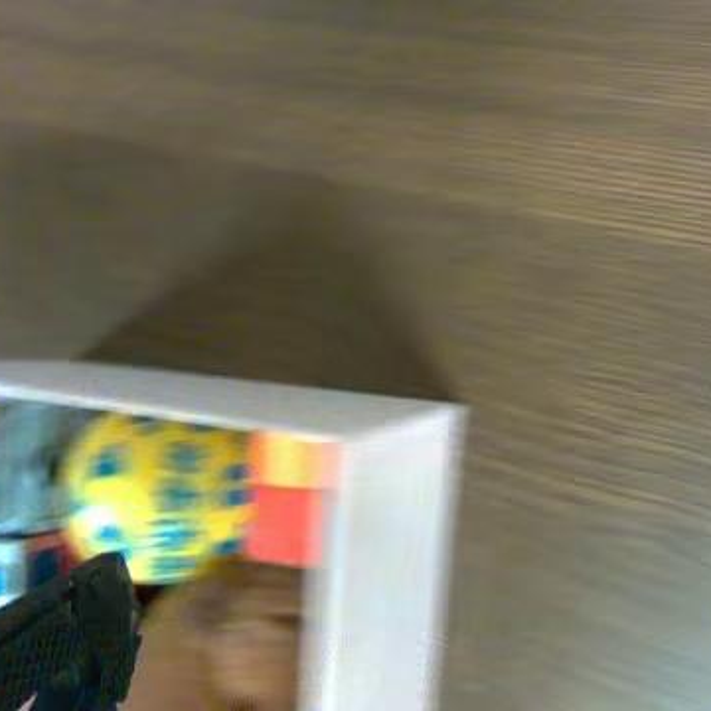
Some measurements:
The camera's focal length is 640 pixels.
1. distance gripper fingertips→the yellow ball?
roughly 12.9 centimeters
